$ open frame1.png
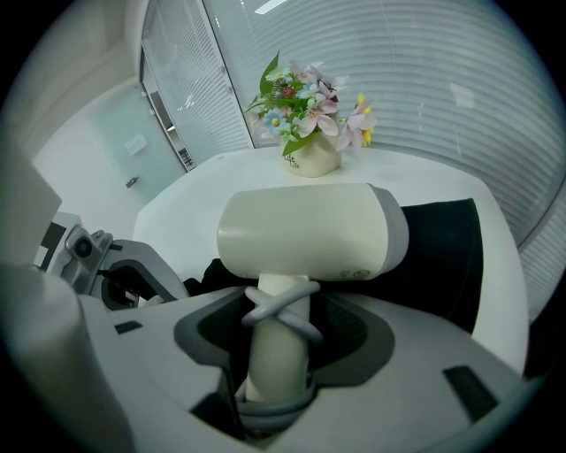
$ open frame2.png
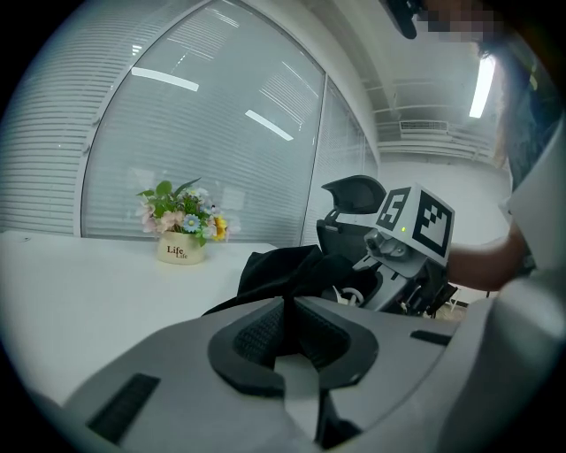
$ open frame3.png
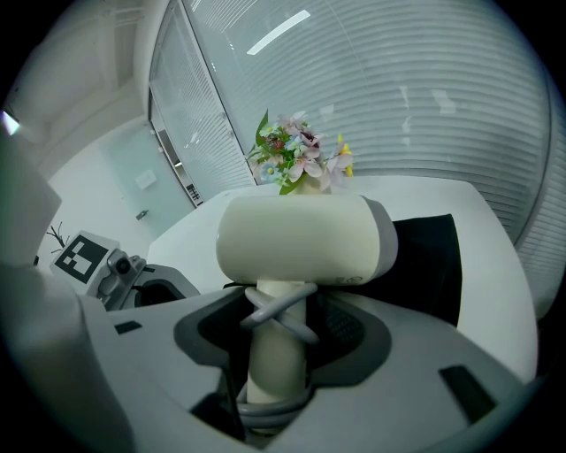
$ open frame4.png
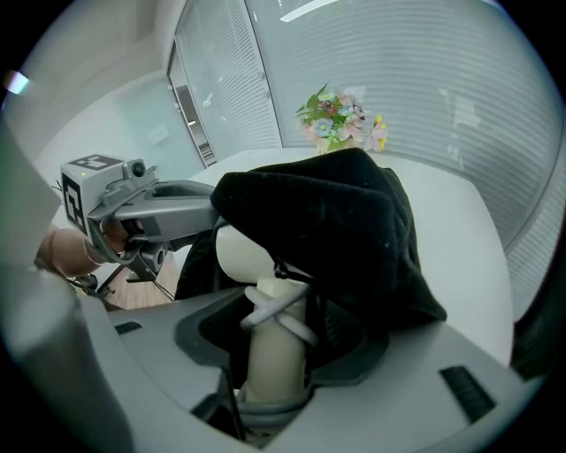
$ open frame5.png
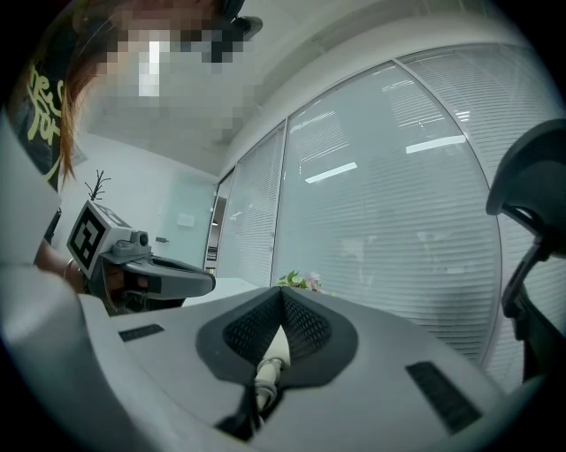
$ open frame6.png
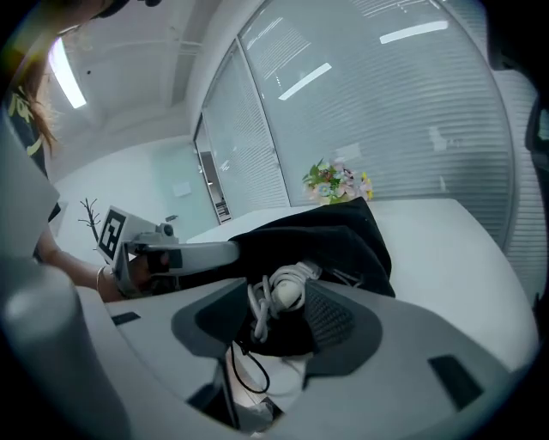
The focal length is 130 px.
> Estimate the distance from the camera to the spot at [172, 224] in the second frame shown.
248mm
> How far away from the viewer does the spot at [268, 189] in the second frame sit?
670mm
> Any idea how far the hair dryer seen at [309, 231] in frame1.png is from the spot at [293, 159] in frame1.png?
210mm
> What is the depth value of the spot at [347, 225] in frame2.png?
508mm
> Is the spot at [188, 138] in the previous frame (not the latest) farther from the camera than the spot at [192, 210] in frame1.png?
yes
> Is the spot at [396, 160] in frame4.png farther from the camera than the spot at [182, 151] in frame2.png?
no
